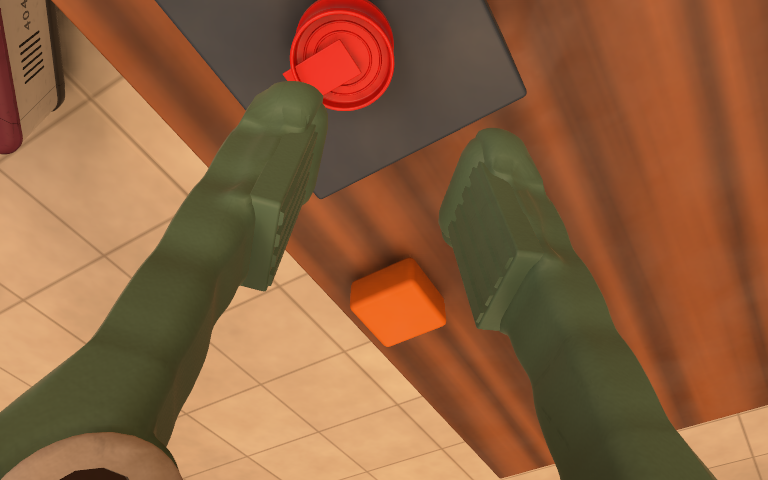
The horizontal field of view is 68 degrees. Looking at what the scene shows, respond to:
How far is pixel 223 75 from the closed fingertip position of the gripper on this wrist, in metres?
0.11

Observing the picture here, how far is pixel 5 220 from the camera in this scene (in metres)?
1.31

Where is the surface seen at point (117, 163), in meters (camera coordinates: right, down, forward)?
(-0.566, -0.162, 1.216)

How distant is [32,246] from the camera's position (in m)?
1.36

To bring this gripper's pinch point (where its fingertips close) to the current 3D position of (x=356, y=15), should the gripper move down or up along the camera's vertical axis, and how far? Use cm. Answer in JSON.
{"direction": "up", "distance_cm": 5.4}

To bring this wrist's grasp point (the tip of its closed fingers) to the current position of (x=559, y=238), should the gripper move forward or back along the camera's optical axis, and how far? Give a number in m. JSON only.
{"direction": "back", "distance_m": 0.022}

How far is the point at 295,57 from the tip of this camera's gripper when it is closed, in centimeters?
8.3

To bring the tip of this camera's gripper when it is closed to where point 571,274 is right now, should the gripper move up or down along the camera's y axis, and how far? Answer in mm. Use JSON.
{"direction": "down", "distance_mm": 24}

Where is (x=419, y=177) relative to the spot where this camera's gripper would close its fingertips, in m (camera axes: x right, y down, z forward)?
(0.020, -0.018, 0.195)

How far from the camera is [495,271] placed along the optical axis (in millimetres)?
109

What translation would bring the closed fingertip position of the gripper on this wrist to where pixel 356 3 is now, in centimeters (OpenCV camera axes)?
(-1.0, -6.2, 5.9)

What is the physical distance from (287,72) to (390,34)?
39mm

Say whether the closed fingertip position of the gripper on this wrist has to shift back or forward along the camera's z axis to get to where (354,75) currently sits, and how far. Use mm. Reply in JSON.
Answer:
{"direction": "forward", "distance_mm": 65}

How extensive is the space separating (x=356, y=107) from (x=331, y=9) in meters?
0.04

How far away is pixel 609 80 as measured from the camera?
292mm

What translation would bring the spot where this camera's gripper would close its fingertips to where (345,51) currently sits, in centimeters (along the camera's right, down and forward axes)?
(-1.4, -4.6, 5.9)

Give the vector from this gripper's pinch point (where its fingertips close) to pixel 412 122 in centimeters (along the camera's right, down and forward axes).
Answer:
(1.1, -3.0, 9.7)

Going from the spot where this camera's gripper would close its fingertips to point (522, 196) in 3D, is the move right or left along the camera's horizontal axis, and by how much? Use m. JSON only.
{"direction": "right", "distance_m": 0.028}

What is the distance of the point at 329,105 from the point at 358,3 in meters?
0.04

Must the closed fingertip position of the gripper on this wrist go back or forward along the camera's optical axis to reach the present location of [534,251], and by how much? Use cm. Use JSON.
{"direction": "back", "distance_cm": 3.1}
